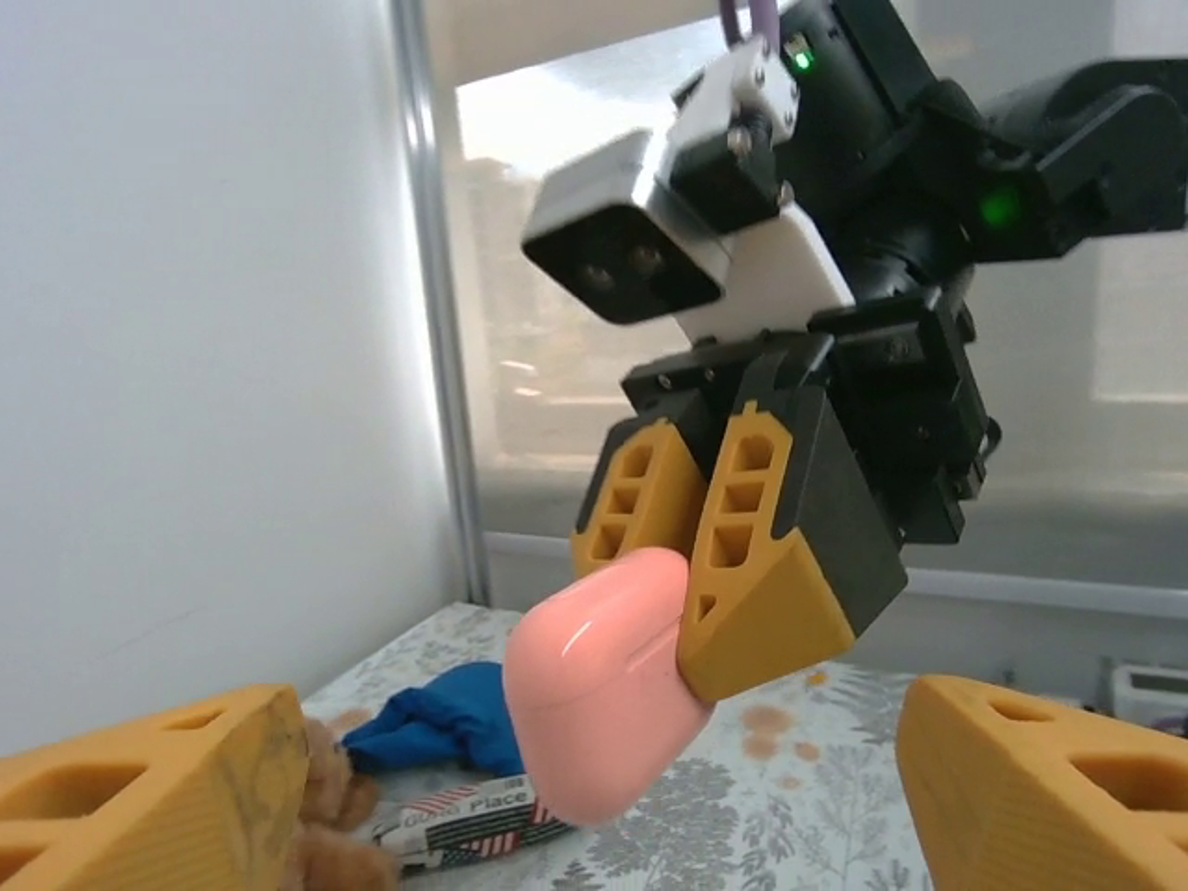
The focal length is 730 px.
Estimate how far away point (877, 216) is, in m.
0.25
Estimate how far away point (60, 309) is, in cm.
58.6
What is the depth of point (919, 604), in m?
0.81
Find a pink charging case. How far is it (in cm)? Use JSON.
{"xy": [604, 710], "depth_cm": 13.6}
